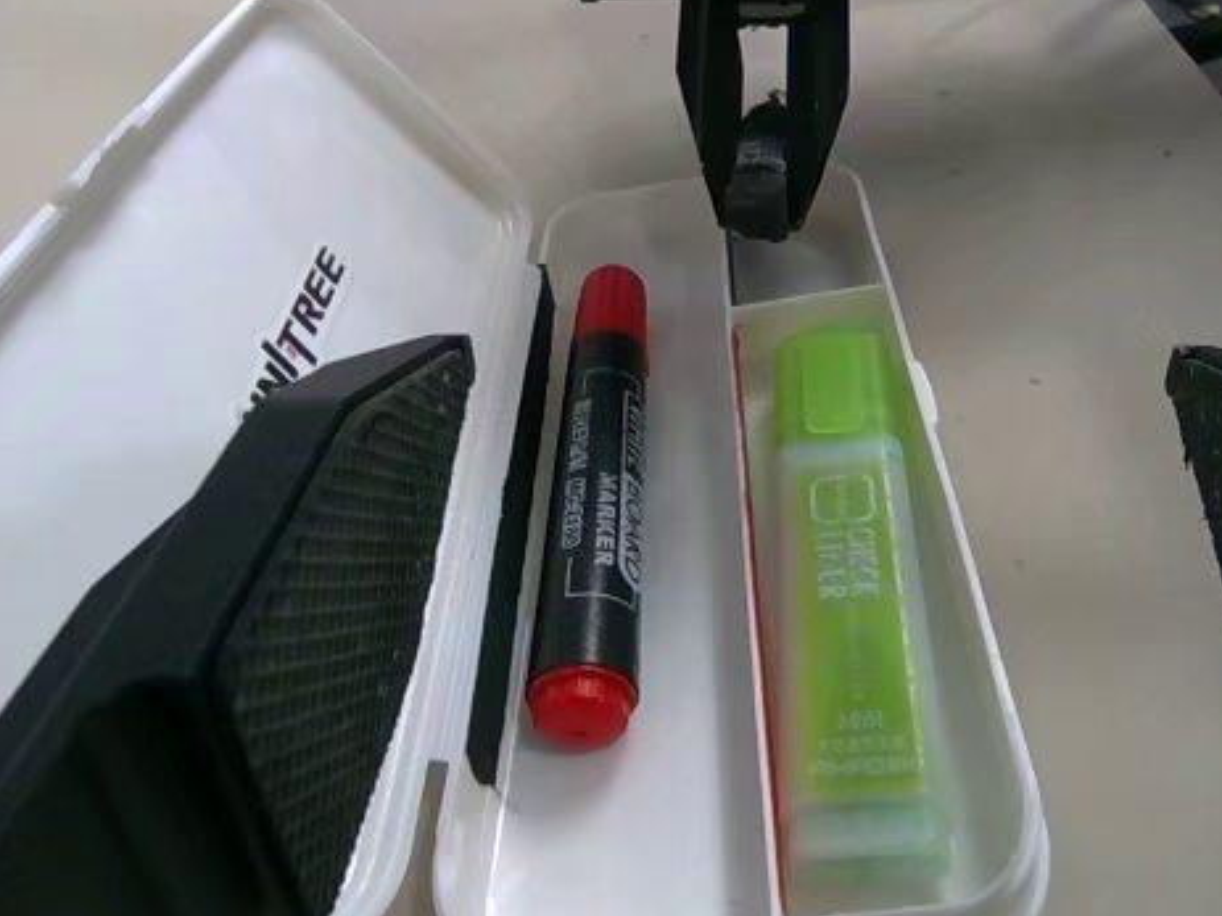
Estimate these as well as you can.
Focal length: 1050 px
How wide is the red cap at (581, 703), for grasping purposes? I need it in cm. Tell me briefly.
Close to 1.6 cm.
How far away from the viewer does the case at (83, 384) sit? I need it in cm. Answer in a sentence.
It's 15.4 cm away.
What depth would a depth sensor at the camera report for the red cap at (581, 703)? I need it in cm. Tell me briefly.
Approximately 16.9 cm.
